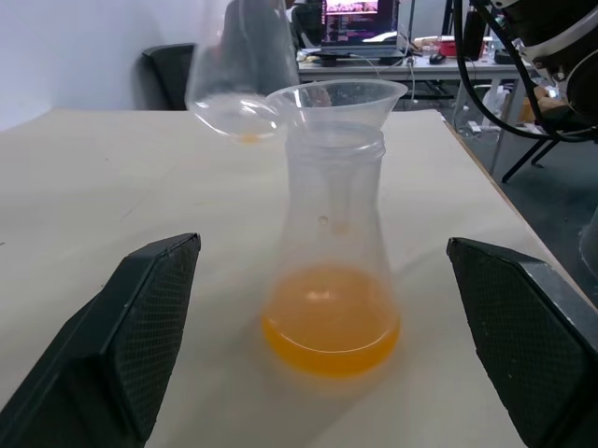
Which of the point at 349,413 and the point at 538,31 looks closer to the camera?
the point at 349,413

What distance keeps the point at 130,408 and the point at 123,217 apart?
0.326 m

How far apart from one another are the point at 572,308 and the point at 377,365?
0.486ft

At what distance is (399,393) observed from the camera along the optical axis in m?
0.182

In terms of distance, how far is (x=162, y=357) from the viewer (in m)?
0.074

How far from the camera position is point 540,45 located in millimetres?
254

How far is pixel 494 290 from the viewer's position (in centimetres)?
8.0

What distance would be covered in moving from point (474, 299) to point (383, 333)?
0.419 feet

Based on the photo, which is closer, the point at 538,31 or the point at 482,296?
the point at 482,296

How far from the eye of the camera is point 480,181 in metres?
0.406

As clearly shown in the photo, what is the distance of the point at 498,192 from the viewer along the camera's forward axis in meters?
0.384

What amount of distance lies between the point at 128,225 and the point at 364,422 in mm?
269

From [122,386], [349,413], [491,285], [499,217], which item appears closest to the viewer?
[122,386]

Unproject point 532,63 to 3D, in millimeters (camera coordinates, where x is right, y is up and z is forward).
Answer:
(175, 123, 272)

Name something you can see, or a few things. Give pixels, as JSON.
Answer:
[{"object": "orange liquid", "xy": [330, 326]}, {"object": "funnel", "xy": [337, 97]}]

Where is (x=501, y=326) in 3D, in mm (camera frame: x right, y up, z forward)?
(43, -21, 78)

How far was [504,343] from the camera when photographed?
0.076 meters

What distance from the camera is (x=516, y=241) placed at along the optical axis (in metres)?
0.306
